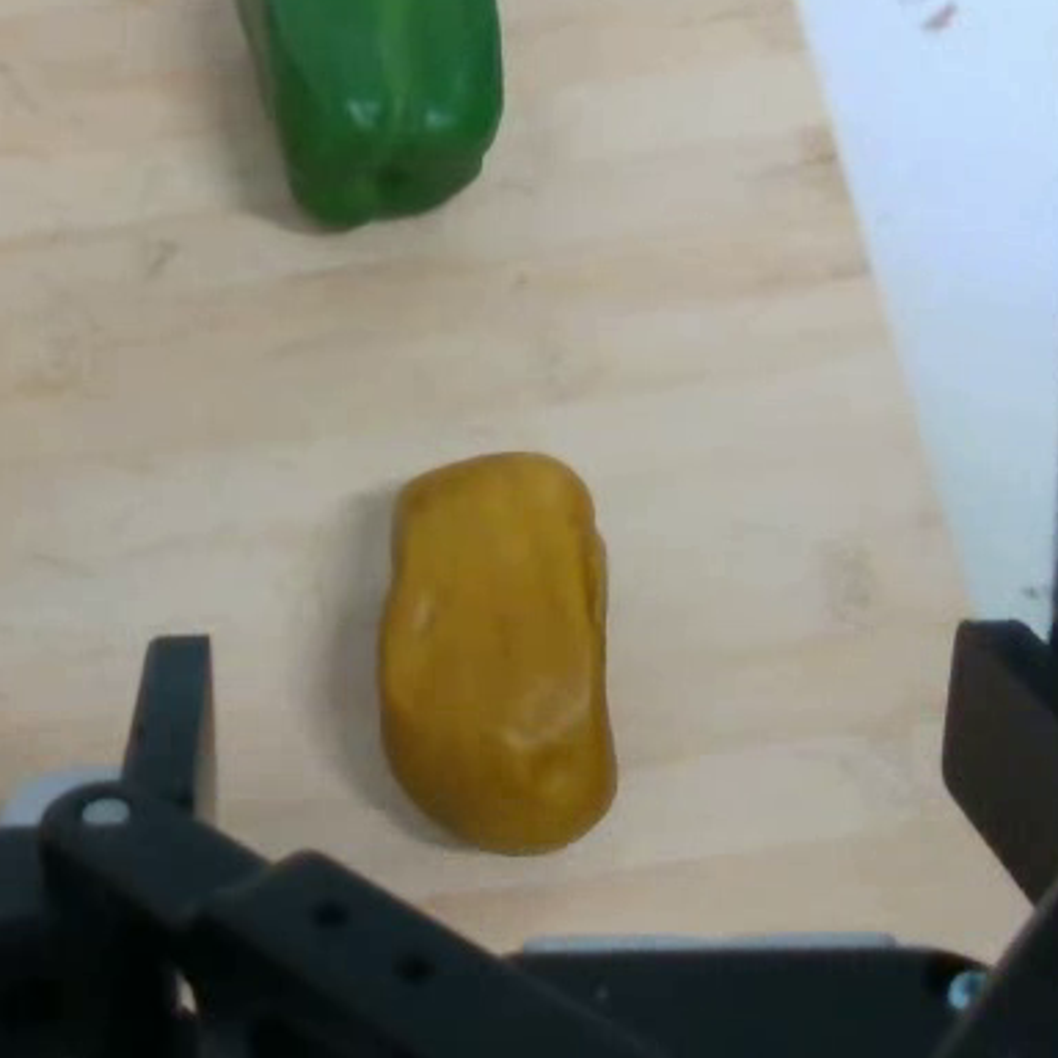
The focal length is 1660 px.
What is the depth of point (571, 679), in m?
0.366
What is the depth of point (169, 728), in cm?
15.6
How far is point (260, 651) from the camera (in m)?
0.418
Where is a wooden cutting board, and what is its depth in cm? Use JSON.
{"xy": [31, 395], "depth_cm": 44.4}
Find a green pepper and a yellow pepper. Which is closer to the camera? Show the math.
Green pepper: pixel (367, 9), depth ≈ 41.6 cm
Yellow pepper: pixel (497, 709), depth ≈ 36.4 cm
Compare the depths: 36.4 < 41.6
Closer: yellow pepper
